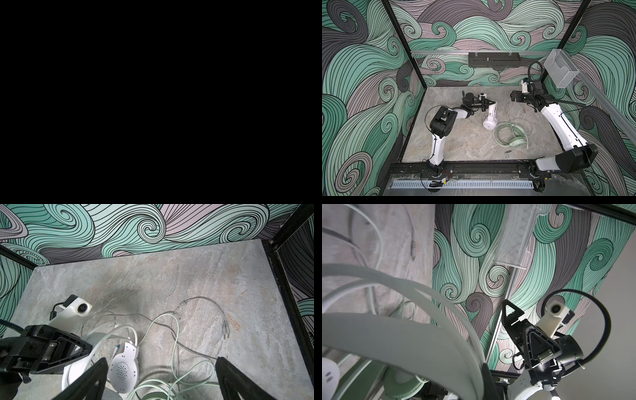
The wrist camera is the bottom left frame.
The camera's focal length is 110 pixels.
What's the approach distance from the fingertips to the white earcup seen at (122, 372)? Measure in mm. I'd say 124 mm.
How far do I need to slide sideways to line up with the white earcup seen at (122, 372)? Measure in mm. Around 102 mm left.
